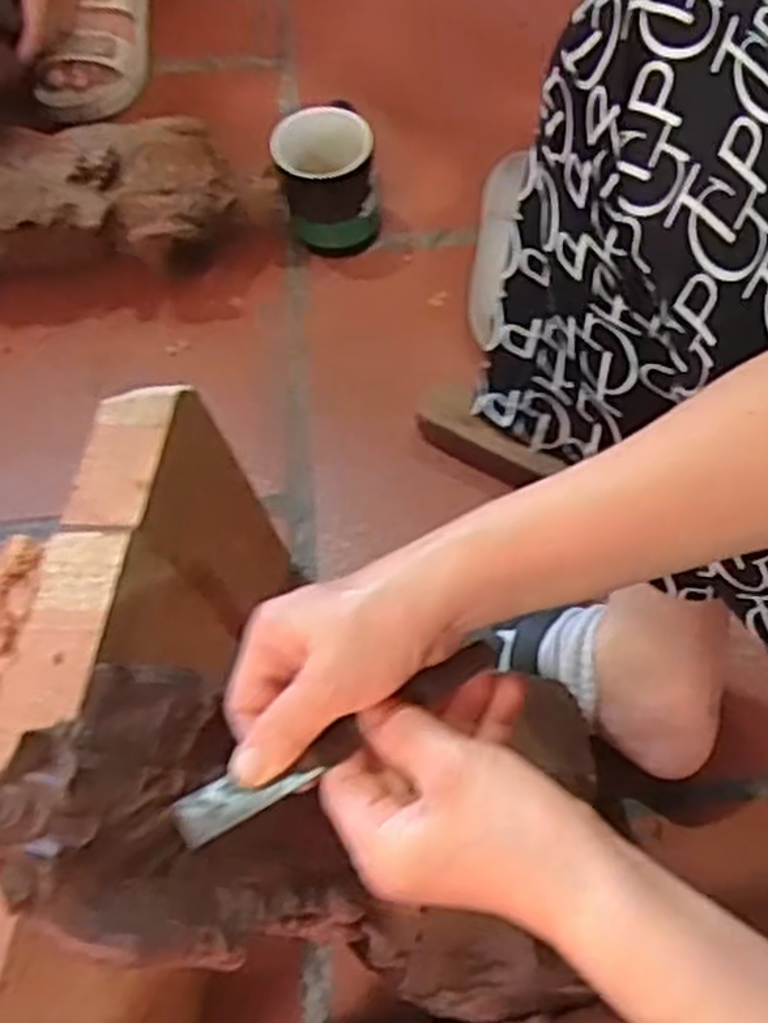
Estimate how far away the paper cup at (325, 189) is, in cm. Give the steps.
Endpoints: (328, 103), (327, 256)
Physical size ≈ 13.1 cm
Apparent size = √((328 − 327)² + (256 − 103)²) = 153 px
Focal length ≈ 940 px
Distance = focal length × physical size ÷ apparent size = 940 × 13.1 ÷ 153 = 80.5 cm
